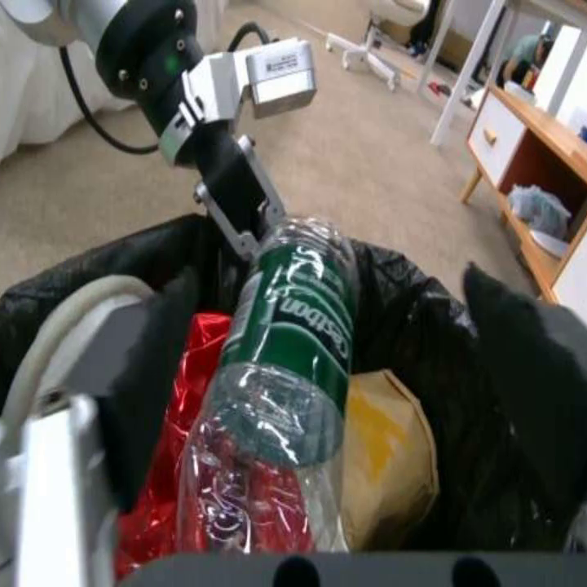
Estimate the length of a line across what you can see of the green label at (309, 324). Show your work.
True size ~ 5.2 cm
Edges: (238, 301), (351, 339)
Size in the image = sqrt((351 - 238)**2 + (339 - 301)**2) = 119 px
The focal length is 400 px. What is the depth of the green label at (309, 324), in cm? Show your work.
Distance from the camera = focal length * true size / size in the image = 400 * 5.2 / 119 = 17.5 cm
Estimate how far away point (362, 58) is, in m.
3.087
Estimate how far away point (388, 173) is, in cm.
169.1
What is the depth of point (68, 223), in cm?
81.1
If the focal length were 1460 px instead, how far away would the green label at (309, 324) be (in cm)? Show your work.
Distance from the camera = focal length * true size / size in the image = 1460 * 5.2 / 119 = 63.8 cm
